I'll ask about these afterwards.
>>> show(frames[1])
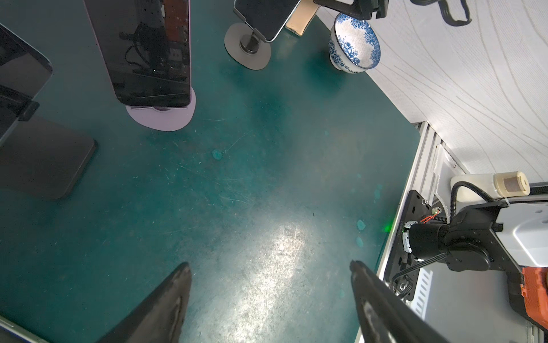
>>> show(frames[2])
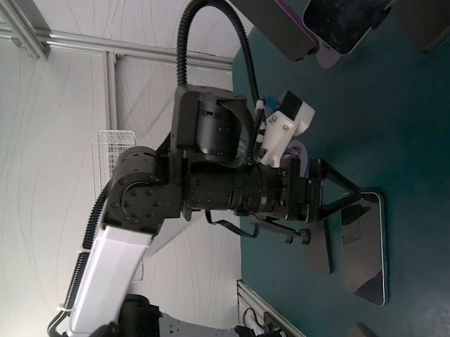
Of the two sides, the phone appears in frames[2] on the right.
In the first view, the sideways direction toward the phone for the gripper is left.
